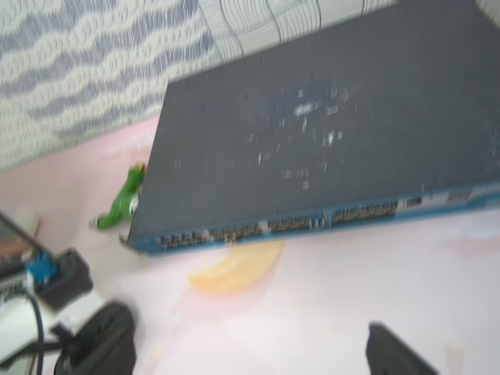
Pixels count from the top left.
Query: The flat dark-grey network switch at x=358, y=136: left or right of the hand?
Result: Right.
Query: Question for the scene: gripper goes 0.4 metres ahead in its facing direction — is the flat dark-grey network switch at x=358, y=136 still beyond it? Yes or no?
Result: No.
